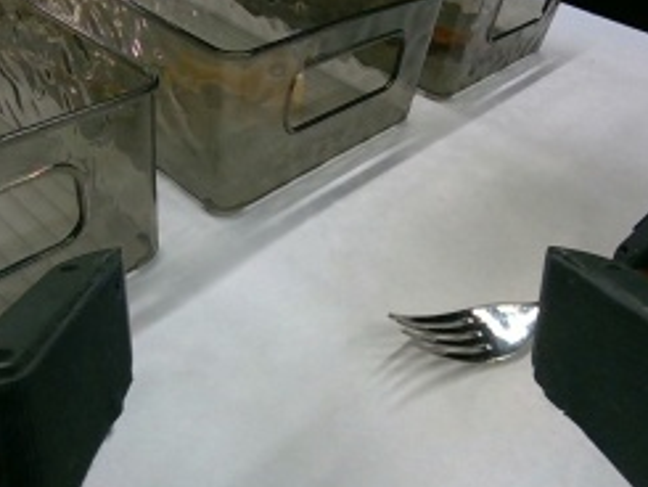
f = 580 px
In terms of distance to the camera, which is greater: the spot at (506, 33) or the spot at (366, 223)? The spot at (506, 33).
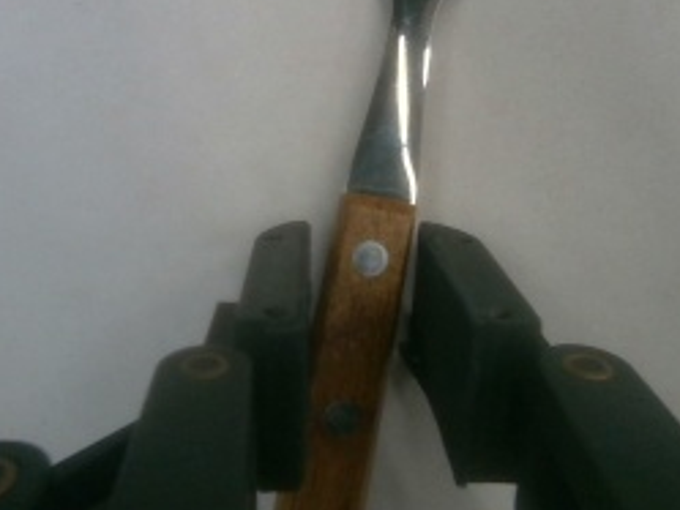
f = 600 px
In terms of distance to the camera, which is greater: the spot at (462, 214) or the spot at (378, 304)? The spot at (462, 214).
